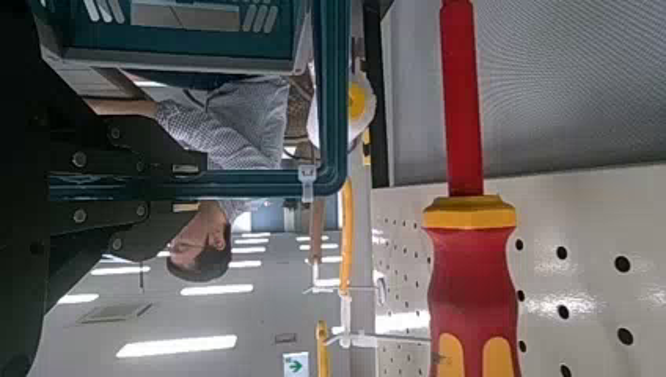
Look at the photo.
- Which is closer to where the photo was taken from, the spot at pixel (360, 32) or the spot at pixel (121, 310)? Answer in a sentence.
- In the comparison between the spot at pixel (360, 32) and the spot at pixel (121, 310), the closer to the camera is the spot at pixel (360, 32).
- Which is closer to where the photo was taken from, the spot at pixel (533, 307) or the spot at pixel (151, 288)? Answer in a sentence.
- In the comparison between the spot at pixel (533, 307) and the spot at pixel (151, 288), the closer to the camera is the spot at pixel (533, 307).
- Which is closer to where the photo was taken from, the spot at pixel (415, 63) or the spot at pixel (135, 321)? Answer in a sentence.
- In the comparison between the spot at pixel (415, 63) and the spot at pixel (135, 321), the closer to the camera is the spot at pixel (415, 63).
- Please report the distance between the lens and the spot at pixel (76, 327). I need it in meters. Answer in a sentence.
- The distance from the camera to the spot at pixel (76, 327) is 4.21 m.
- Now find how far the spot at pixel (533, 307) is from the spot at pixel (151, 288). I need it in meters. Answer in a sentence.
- The 3D distance between the spot at pixel (151, 288) and the spot at pixel (533, 307) comes to 5.56 m.
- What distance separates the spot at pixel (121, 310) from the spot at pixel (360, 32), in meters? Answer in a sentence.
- In the real scene, the spot at pixel (121, 310) and the spot at pixel (360, 32) are separated by 5.23 m, point to point.
